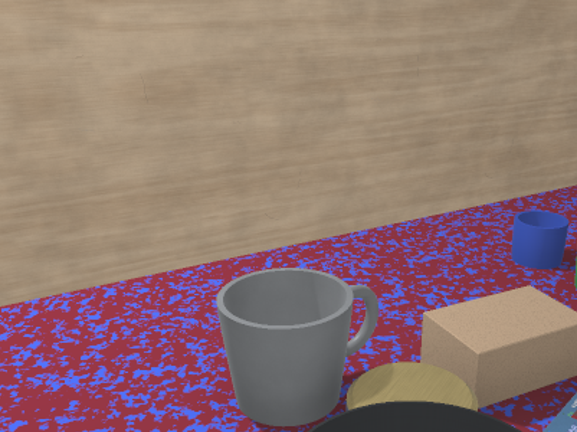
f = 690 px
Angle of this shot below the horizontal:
20 deg
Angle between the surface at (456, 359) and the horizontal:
90 deg
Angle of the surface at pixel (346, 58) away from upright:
0 deg
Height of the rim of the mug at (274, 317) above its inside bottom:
7.6 centimeters
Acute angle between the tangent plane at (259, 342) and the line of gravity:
5 deg
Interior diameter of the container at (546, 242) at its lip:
4.8 centimeters
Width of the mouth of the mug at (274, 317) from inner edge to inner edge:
8.5 centimeters
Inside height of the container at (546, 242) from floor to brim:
3.9 centimeters
